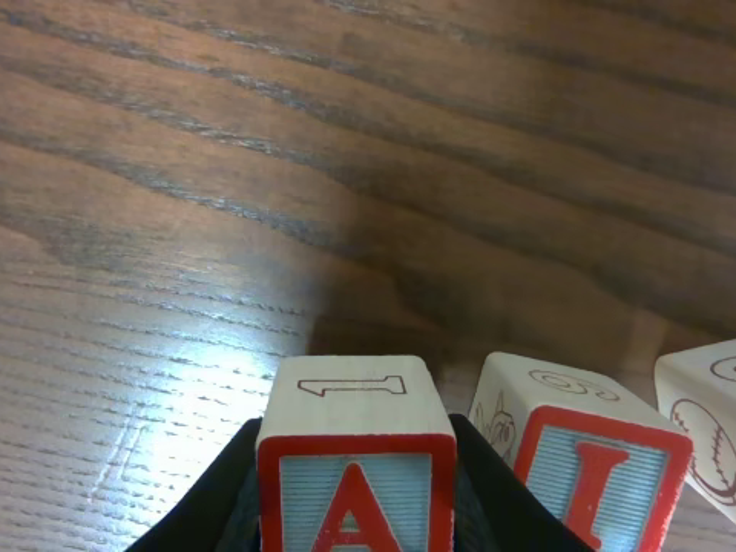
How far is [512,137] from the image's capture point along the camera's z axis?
0.355 feet

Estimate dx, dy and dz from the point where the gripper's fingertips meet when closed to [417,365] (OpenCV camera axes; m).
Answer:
(0.014, -0.017, 0.004)

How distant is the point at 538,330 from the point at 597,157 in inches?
1.57

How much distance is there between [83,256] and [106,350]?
0.022 m

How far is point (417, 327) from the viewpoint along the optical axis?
114 millimetres

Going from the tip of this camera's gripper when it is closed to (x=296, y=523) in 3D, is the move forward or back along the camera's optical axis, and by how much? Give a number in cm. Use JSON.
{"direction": "back", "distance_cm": 1.9}

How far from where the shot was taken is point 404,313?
0.113 m

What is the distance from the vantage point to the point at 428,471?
3.03 inches

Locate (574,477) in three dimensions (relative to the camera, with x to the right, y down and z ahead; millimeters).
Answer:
(35, 35, 87)

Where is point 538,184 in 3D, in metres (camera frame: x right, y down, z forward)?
(0.037, -0.020, 0.110)

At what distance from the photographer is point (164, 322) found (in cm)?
11.3

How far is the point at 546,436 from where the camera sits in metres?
0.086

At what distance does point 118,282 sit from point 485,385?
0.086 metres

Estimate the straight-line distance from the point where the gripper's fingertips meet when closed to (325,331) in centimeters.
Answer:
2.9

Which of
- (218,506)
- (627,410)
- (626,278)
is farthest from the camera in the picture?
(626,278)

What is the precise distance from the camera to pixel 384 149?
0.108 meters

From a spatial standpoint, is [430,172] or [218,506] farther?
[430,172]

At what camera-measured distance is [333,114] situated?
0.350 ft

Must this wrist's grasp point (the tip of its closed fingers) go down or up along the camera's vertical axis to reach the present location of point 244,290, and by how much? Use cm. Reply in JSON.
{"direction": "up", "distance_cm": 3.1}

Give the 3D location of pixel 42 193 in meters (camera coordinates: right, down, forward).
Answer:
(-0.073, -0.018, 0.108)

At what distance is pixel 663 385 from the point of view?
11.3 centimetres

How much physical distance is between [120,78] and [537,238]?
0.097 meters

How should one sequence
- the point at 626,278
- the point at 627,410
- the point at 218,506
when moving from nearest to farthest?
the point at 218,506
the point at 627,410
the point at 626,278

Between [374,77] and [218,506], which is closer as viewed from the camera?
[218,506]

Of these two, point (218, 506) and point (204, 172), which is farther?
point (204, 172)

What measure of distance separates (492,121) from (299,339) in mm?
64
